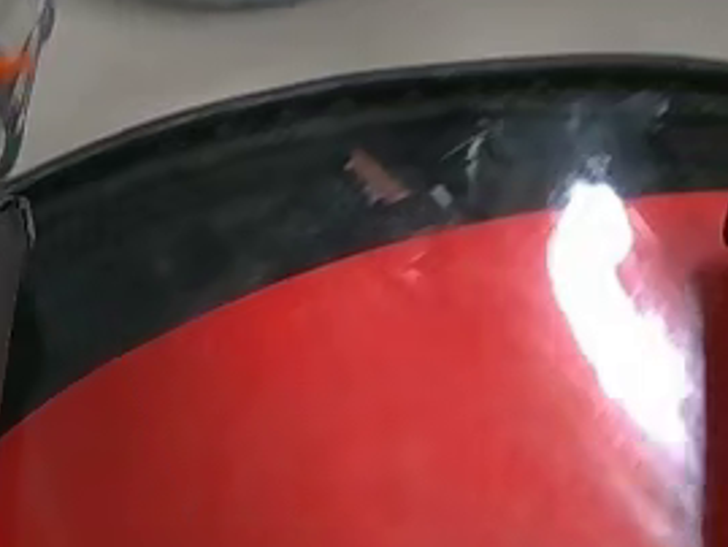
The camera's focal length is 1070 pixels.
What's the distance to the spot at <339, 350> from the camera position? Reply in plain English. That's 4.1 inches.
At what distance from the camera does the spot at <385, 494> appear? Reply in plain English. Depth: 3.9 inches.
Where along the depth axis is the spot at <566, 166>, counting from the camera? Reply in plain English. About 4.4 inches.
I want to know how far the spot at <710, 350> is from the camera. Reply in plain English. About 4.1 inches.
